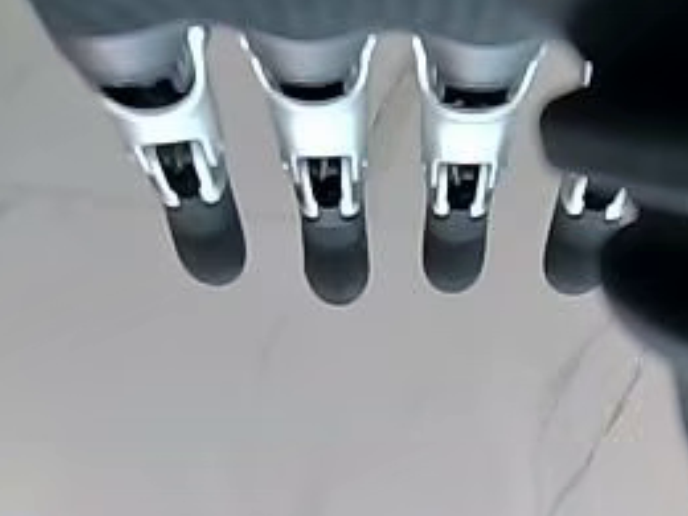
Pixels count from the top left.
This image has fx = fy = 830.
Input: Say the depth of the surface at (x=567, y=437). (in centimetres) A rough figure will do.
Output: approximately 103 centimetres
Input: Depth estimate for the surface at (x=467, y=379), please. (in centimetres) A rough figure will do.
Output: approximately 97 centimetres
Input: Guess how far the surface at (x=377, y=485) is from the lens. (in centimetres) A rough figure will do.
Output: approximately 89 centimetres
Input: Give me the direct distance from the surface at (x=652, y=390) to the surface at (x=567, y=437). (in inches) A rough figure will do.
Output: approximately 7 inches
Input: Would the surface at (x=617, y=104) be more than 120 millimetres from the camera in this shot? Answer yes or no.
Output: no
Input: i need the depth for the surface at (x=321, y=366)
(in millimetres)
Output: approximately 888 millimetres
